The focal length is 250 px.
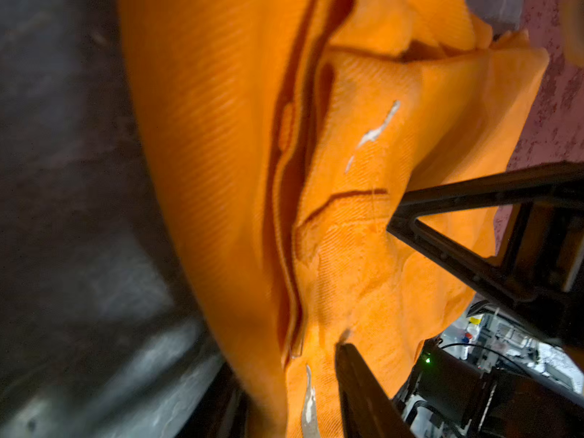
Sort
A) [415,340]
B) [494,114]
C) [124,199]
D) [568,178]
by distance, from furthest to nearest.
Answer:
[415,340]
[494,114]
[568,178]
[124,199]

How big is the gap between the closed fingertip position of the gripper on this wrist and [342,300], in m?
0.027

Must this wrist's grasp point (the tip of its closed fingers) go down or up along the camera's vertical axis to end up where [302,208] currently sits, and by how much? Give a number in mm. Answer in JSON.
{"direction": "up", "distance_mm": 53}

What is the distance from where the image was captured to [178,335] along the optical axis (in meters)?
0.084

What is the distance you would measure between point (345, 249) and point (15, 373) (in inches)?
3.75

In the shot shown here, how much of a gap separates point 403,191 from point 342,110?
0.196 ft

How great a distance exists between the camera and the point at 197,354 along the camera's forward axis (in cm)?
9.1

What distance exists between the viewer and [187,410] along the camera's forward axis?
9.5 centimetres

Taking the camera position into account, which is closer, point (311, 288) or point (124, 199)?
point (124, 199)

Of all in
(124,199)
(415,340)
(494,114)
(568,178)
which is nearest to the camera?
(124,199)

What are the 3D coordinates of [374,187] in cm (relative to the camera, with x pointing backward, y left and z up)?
(-9.7, -3.3, 1.2)

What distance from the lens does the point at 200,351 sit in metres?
0.092

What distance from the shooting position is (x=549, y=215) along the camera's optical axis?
0.323 ft

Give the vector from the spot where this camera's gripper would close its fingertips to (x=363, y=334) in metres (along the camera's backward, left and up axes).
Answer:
(-0.025, -0.034, -0.003)

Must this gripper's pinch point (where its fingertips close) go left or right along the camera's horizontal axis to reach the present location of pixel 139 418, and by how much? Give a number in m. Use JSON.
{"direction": "left", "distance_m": 0.052}

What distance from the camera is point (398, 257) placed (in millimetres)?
134

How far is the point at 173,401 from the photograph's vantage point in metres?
0.089

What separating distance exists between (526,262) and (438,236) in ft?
0.111

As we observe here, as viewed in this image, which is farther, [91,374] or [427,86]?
[427,86]

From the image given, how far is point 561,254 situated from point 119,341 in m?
0.159

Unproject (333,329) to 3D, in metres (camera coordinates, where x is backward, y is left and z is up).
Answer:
(-0.101, -0.017, -0.043)

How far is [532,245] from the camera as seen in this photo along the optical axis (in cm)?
10.3

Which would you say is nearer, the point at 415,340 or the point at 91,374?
the point at 91,374

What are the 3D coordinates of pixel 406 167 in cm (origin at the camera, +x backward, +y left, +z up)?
(-10.9, -5.1, 2.1)

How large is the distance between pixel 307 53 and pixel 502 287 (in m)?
0.115

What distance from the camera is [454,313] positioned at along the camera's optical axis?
0.232 metres

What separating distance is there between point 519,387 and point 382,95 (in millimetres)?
329
